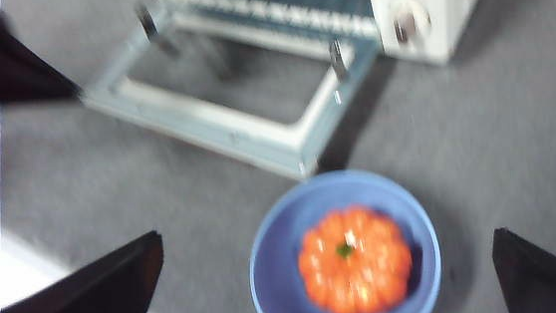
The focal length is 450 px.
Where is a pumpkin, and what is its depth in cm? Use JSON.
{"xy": [353, 261], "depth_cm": 31.1}
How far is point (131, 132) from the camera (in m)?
0.501
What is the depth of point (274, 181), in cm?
42.6
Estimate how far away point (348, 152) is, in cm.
42.2
